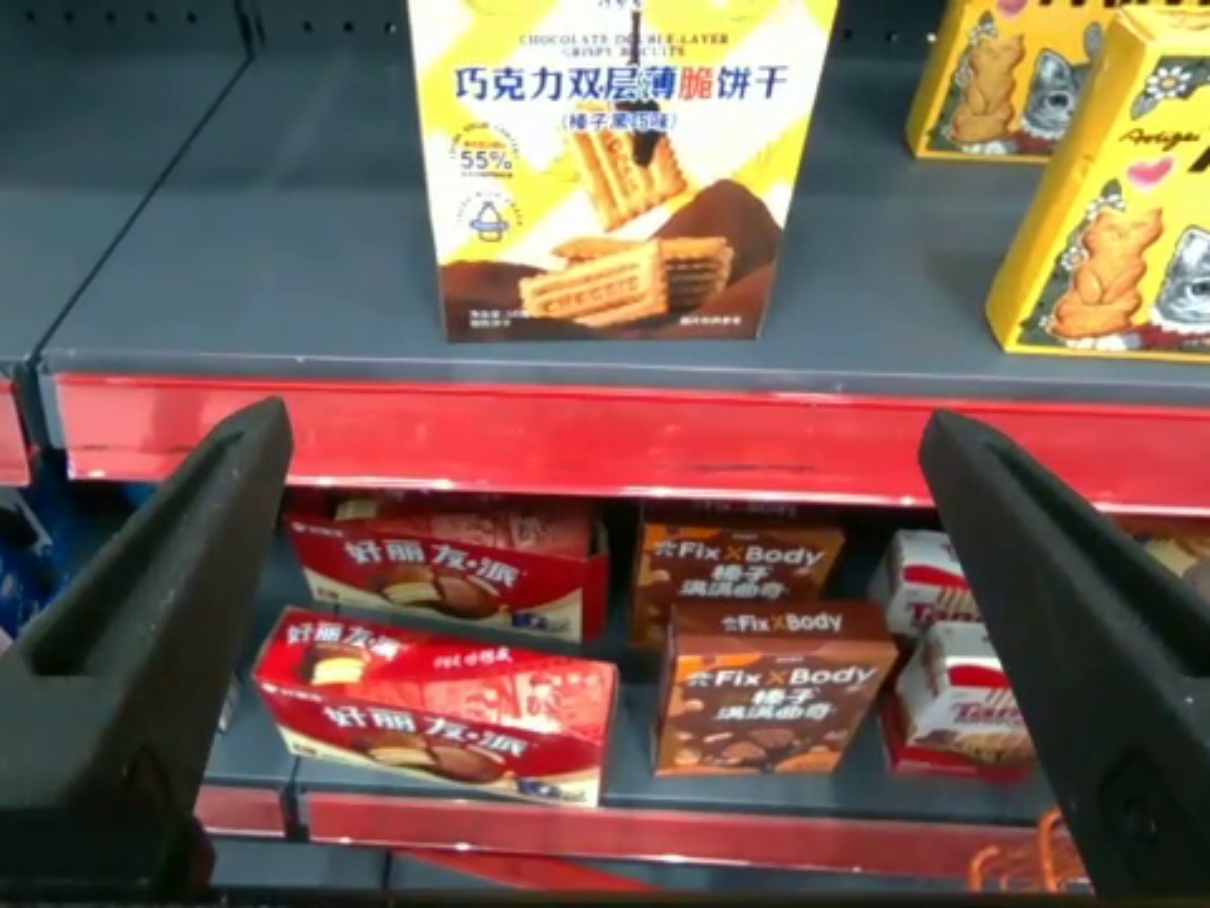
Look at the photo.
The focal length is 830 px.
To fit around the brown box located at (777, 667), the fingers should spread 0.138m.
